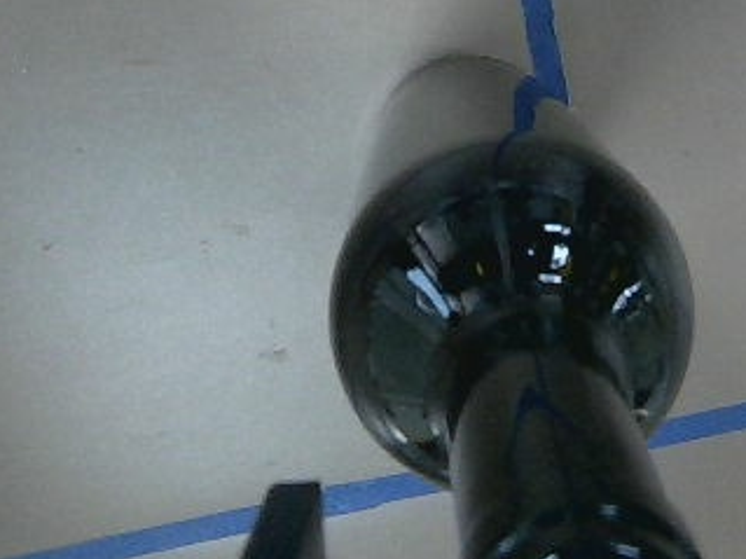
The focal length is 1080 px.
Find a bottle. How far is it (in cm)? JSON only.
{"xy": [515, 309], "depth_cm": 18.1}
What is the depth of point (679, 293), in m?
0.204
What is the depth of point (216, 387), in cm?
37.1
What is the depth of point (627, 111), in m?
0.359
